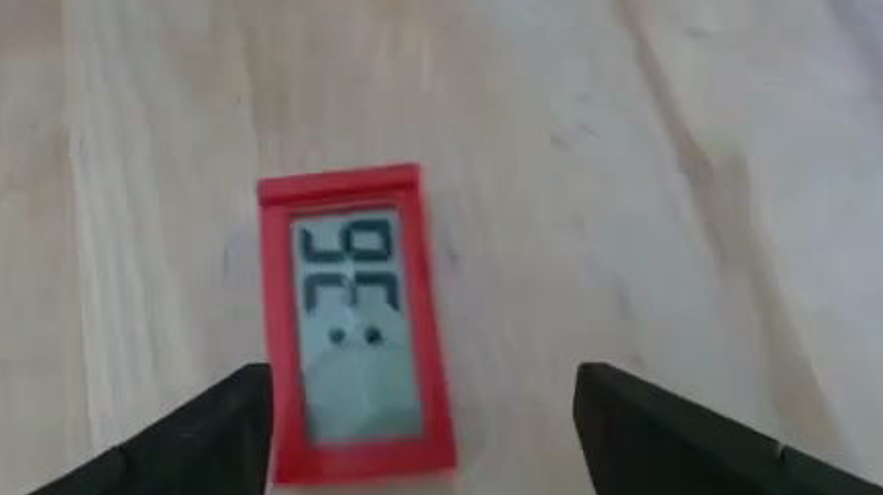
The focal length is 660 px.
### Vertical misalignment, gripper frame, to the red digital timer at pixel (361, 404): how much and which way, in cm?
Down 1.5 cm

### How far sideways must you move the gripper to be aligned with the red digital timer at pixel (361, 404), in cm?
Left 1.0 cm

